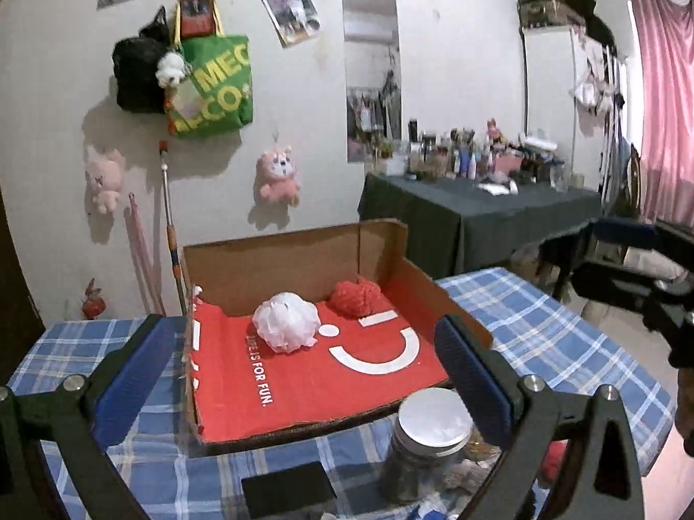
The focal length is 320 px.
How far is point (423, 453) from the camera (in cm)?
16.1
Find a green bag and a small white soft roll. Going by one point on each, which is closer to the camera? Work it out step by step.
Green bag: at (212, 102), depth ≈ 102.0 cm
Small white soft roll: at (286, 320), depth ≈ 40.4 cm
Compare the depths: 40.4 < 102.0
Answer: small white soft roll
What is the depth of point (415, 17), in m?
1.28
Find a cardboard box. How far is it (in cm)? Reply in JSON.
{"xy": [238, 273], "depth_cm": 47.8}
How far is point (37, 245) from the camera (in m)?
1.15
